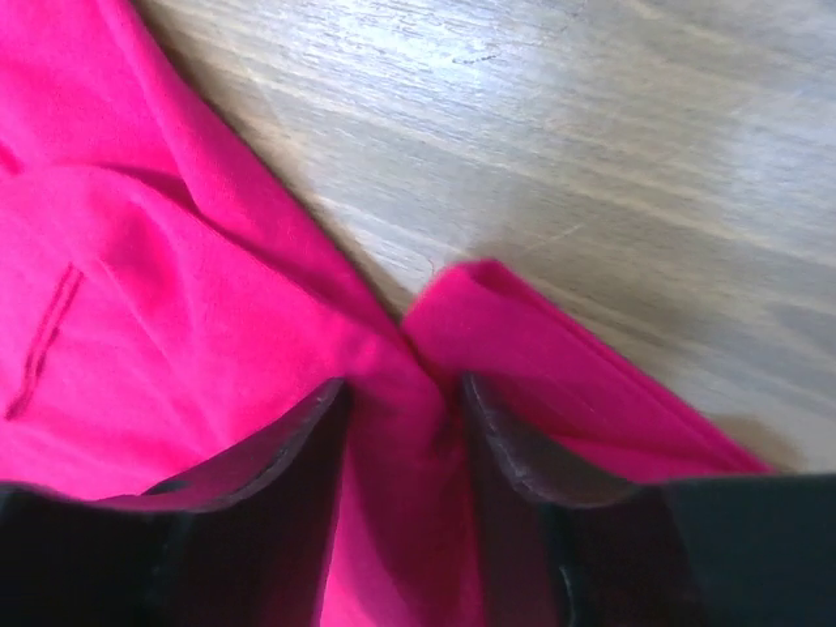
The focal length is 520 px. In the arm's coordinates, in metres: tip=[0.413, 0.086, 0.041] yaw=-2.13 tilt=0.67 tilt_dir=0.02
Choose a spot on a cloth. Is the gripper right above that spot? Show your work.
Cloth: pixel (178, 303)
Going straight down, the gripper lands at: (402, 384)
Gap right in the picture ≈ -0.069 m
Gap up in the picture ≈ 0.020 m
Picture right, in the arm's axes = (cos(yaw), sin(yaw)) = (cos(-2.13), sin(-2.13)) = (-0.531, -0.848)
Picture up, in the arm's axes = (-sin(yaw), cos(yaw)) = (0.848, -0.531)
Move = gap right * picture right + gap up * picture up = -0.069 * (-0.531, -0.848) + 0.020 * (0.848, -0.531) = (0.054, 0.048) m
Goal = tip + move = (0.413, 0.086) + (0.054, 0.048) = (0.467, 0.134) m
Length of the move = sqrt(0.054^2 + 0.048^2) = 0.072 m
Lined up (within 0.02 m)? 0.072 >= 0.02, so no
